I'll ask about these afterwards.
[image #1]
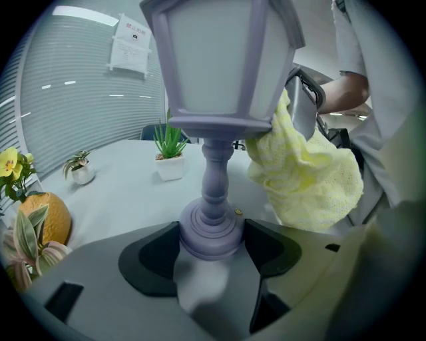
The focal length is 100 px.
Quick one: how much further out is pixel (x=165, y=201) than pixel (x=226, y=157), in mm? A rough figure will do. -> 84
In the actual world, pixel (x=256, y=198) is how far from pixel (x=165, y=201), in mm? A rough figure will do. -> 148
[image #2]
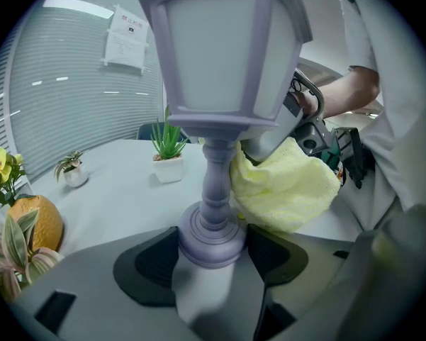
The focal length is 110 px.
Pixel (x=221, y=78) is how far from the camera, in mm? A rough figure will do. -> 29
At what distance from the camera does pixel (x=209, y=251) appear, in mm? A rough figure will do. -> 68
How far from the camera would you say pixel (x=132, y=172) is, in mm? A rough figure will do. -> 214
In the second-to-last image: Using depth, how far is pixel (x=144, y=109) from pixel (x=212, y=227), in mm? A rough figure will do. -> 978
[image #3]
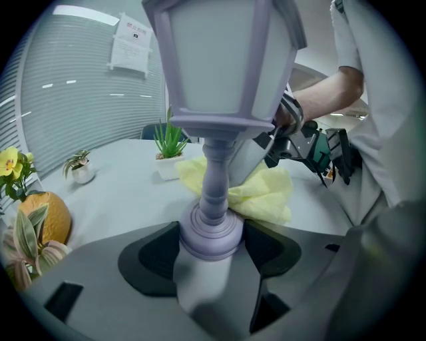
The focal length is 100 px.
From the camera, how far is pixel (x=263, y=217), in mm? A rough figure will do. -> 100
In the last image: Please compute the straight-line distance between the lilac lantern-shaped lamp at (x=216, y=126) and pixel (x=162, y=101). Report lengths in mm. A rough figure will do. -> 1128
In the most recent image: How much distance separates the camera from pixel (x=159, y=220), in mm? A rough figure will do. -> 111
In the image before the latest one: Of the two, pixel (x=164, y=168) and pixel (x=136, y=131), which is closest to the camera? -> pixel (x=164, y=168)
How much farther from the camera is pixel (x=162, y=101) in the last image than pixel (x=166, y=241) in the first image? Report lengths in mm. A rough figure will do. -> 741
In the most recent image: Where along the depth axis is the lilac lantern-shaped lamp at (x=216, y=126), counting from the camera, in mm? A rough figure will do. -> 38
